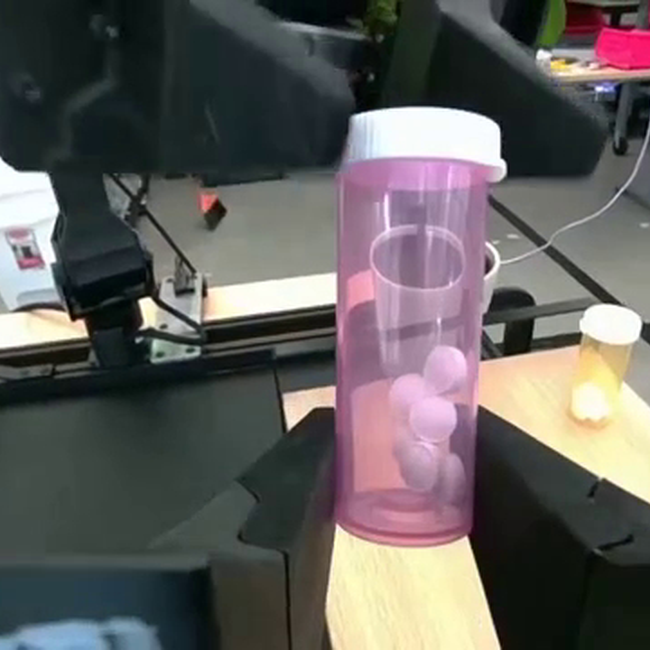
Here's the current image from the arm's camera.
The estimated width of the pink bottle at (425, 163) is 2.2 cm.
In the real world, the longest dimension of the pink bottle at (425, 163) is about 6.5 cm.
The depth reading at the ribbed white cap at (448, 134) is 8.4 cm.
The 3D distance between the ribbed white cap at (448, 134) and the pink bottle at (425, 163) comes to 0.5 cm.
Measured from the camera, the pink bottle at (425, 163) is 8.4 cm away.
